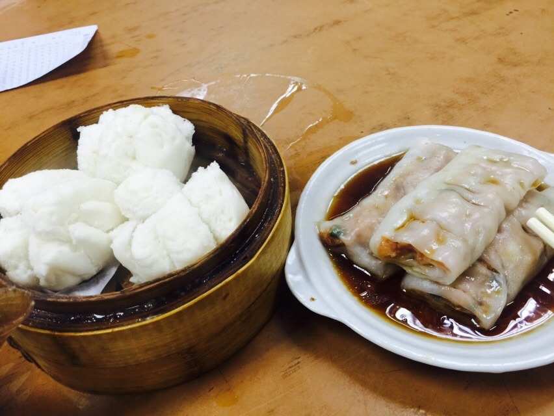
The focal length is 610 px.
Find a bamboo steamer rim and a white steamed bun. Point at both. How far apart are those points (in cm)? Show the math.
Bamboo steamer rim: pixel (173, 309), depth ≈ 28.1 cm
White steamed bun: pixel (135, 143), depth ≈ 34.7 cm
Difference in the image plane ≈ 9.1 cm
Depth difference = 34.7 − 28.1 = 6.6 cm
Distance = √(difference in the image plane² + depth difference²) = √(9.1² + 6.6²) = 11.2 cm
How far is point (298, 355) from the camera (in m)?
0.331
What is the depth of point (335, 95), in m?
0.506
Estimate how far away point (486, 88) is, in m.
0.494
